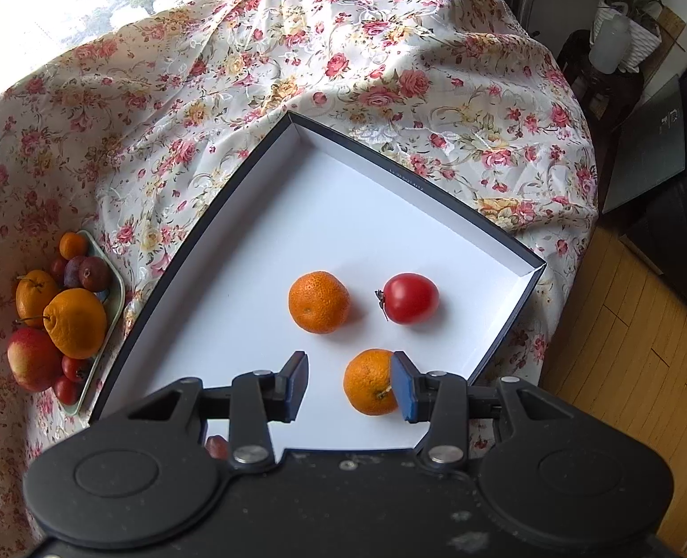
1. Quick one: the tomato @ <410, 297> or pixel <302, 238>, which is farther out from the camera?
pixel <302, 238>
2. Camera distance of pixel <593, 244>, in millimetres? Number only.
588
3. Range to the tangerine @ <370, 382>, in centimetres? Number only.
19
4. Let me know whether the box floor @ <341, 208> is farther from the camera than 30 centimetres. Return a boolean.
false
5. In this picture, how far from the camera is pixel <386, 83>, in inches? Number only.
9
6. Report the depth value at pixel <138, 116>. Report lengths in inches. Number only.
12
